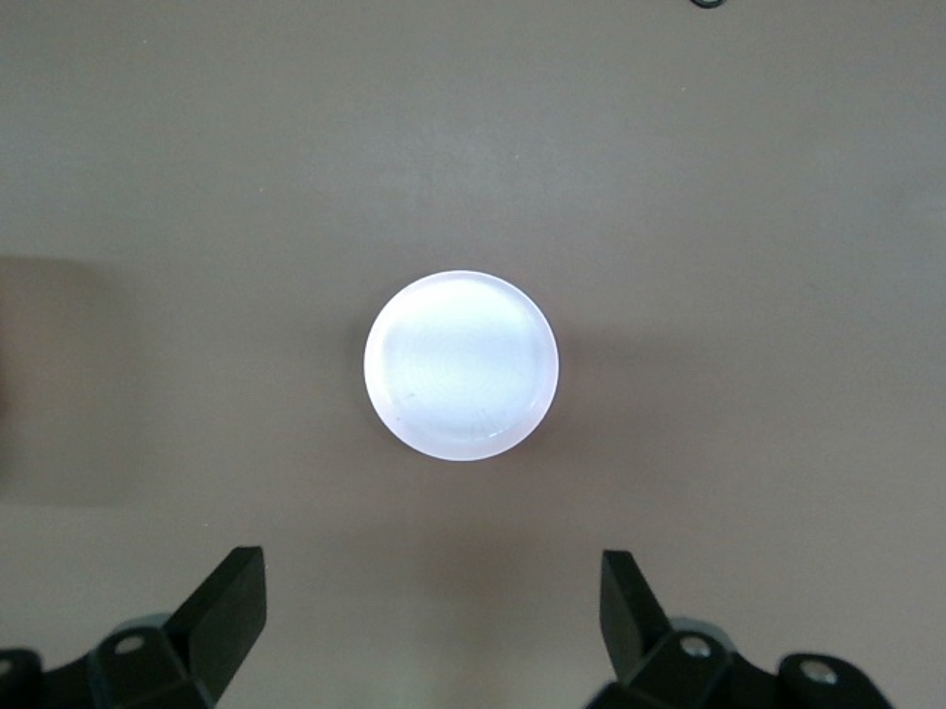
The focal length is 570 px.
how wide would u say the pink plate is
Tell me briefly.
=> The width of the pink plate is 186 mm.
